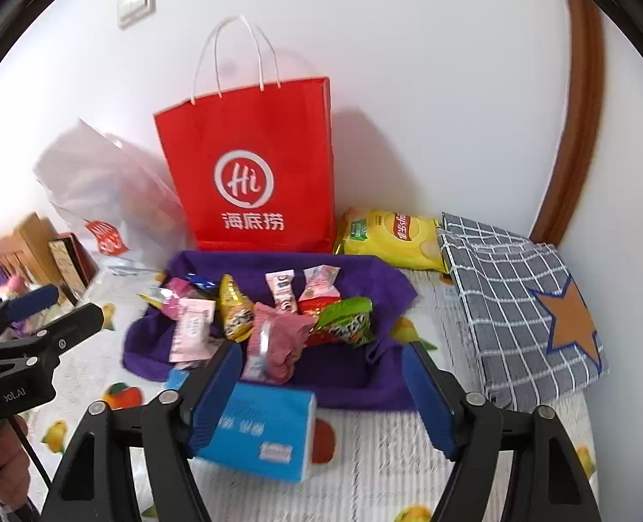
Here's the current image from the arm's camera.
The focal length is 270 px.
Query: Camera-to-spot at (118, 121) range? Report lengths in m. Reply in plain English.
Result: The spot at (118, 121) lies at roughly 0.365 m from the camera.
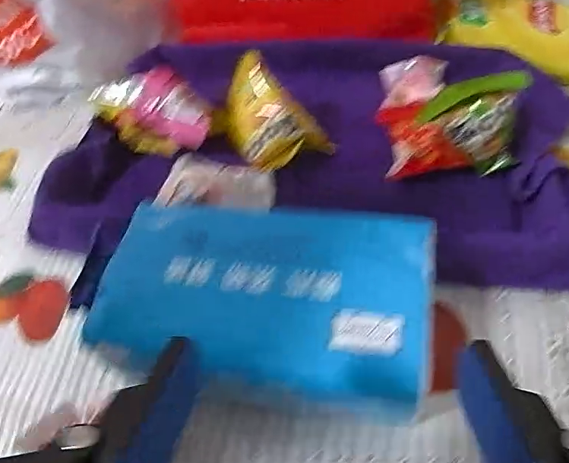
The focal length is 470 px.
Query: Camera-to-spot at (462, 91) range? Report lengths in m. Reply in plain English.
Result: The spot at (462, 91) lies at roughly 0.255 m from the camera.
